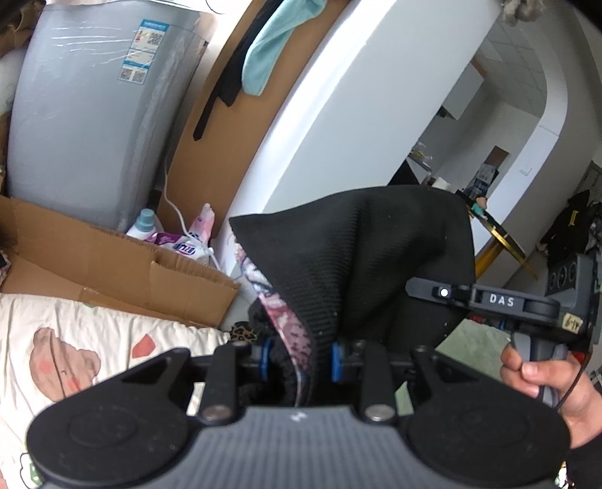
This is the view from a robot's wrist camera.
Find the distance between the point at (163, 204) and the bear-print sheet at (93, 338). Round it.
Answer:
roughly 47 cm
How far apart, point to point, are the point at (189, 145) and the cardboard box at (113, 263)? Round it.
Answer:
roughly 42 cm
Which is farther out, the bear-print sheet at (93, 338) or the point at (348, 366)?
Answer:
the bear-print sheet at (93, 338)
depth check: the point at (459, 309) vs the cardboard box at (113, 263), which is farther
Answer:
the cardboard box at (113, 263)
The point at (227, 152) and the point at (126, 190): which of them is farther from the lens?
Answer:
the point at (227, 152)
